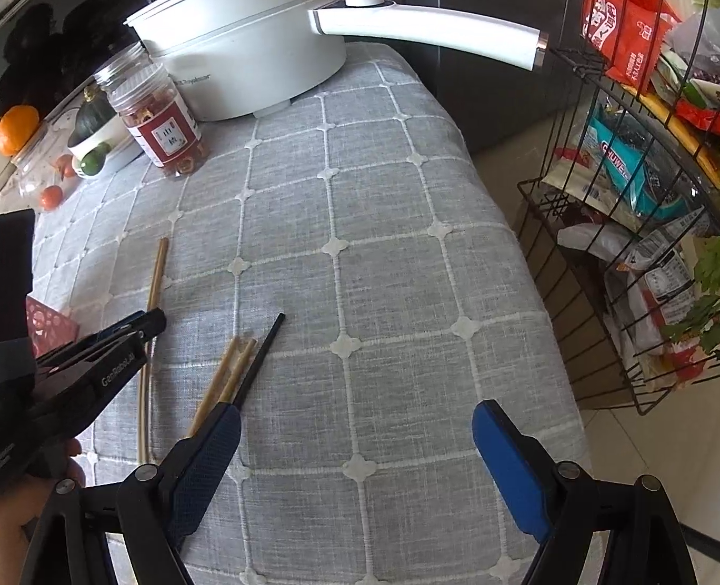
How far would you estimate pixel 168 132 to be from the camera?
0.231 metres

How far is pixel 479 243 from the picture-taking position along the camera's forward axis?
0.203 m

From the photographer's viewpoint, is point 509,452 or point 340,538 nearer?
point 509,452

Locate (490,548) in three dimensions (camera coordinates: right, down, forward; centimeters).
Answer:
(6.9, 13.1, 11.9)

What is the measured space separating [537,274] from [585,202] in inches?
5.65

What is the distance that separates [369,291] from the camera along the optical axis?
0.199 metres

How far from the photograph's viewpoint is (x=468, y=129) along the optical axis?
545mm

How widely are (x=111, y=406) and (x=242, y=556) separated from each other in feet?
0.496

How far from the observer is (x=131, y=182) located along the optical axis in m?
0.298

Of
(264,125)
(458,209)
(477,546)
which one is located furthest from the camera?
(264,125)

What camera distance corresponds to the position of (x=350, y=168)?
0.809 ft

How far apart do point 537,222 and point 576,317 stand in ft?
0.402

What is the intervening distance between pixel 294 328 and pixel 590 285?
0.307 meters

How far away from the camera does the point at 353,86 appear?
30.6 centimetres

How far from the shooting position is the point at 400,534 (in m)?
0.132

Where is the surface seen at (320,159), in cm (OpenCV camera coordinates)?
(-3.3, -11.3, 25.7)

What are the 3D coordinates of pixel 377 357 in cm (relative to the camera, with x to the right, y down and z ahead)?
(1.0, 3.7, 18.0)

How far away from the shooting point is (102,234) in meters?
0.268

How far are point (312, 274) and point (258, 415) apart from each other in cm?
9.6

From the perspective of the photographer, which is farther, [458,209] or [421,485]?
[458,209]

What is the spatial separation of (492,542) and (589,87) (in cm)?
116.0

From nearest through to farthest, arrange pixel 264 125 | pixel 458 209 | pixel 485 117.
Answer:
pixel 458 209
pixel 264 125
pixel 485 117

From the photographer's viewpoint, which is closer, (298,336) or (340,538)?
(340,538)
